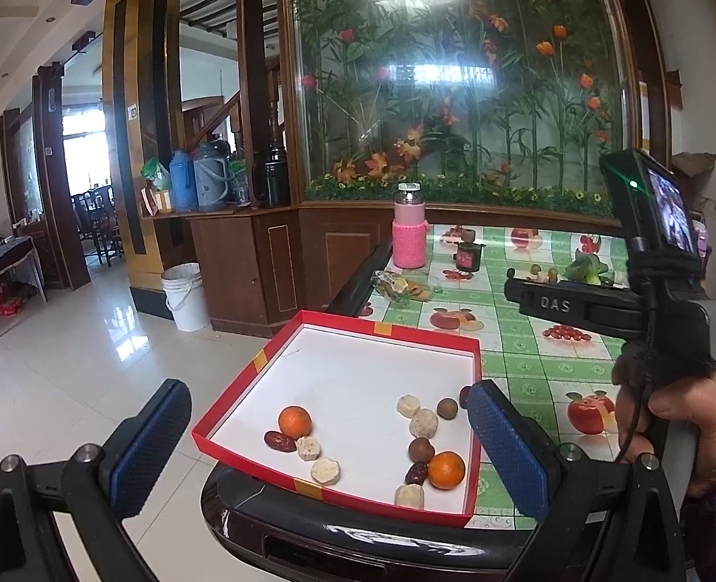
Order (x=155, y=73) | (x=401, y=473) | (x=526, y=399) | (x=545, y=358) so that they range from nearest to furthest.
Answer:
(x=401, y=473)
(x=526, y=399)
(x=545, y=358)
(x=155, y=73)

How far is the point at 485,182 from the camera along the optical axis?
4.826 ft

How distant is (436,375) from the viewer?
39.9cm

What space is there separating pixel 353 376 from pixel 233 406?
0.489 feet

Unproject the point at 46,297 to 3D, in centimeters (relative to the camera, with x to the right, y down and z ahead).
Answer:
(-334.7, 8.9, 238.7)

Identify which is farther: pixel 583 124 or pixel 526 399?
pixel 583 124

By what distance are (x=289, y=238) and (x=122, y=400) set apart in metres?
1.23

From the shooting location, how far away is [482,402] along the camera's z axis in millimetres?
101

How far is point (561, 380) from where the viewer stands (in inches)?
14.61

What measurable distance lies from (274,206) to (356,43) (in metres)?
0.94

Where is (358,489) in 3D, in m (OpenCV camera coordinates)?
(0.004, 0.174, 0.253)

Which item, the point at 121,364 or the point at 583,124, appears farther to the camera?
the point at 121,364

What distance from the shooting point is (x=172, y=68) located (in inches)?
63.65

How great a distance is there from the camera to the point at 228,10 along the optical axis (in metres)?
2.61

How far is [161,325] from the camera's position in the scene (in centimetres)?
196.5

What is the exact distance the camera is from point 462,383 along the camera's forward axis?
0.38m

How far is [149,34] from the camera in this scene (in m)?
1.33

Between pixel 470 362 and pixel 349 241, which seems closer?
pixel 470 362

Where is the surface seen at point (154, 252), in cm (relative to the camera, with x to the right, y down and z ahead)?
(-133.4, -25.4, 187.3)

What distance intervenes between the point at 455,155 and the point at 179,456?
1.79 metres

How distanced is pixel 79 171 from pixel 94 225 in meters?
1.08

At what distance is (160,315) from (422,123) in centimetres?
205.5

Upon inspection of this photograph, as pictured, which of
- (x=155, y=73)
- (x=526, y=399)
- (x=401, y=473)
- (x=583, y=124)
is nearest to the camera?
(x=401, y=473)
